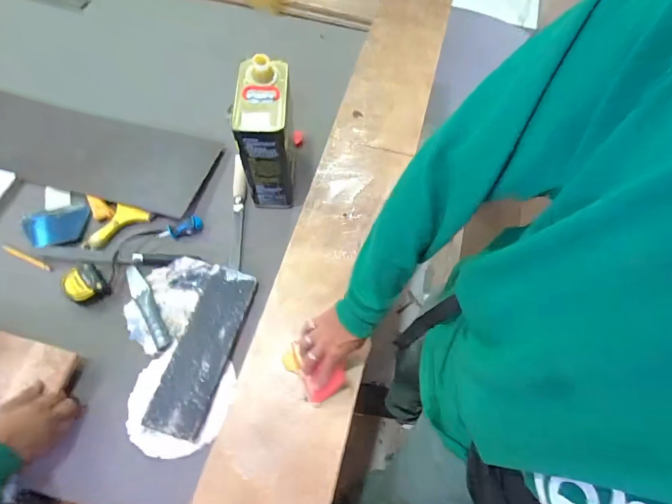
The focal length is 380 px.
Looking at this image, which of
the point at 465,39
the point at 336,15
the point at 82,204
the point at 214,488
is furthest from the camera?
the point at 336,15

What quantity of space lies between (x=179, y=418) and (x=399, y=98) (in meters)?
0.852

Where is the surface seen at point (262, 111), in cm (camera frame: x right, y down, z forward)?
(-12.3, -23.3, 62.4)

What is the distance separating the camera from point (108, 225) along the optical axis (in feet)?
2.507

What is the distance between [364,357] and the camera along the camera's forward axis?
69.0 centimetres

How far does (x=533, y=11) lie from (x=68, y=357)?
189.3 cm

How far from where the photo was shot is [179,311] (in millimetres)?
716

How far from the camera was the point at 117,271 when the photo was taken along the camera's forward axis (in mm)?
743

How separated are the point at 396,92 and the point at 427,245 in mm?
636

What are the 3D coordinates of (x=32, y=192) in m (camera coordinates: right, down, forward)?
(-0.649, -0.128, 0.800)

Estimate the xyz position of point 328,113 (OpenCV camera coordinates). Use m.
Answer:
(-0.035, -0.644, 1.748)

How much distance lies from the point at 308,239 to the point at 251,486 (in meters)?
0.436

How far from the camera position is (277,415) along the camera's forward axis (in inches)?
24.94

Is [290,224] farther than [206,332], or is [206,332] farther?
[290,224]

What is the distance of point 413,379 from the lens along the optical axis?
3.045ft

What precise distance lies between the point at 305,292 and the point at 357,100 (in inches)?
19.89

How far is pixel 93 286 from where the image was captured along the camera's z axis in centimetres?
69.9

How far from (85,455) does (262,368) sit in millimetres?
309

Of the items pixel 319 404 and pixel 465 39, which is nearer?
pixel 319 404

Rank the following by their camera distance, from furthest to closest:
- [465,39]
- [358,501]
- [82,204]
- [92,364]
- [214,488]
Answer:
[465,39], [358,501], [82,204], [92,364], [214,488]

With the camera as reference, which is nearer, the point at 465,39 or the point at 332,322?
the point at 332,322

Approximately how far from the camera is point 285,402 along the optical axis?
64.1cm

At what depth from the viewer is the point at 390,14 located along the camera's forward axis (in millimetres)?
990
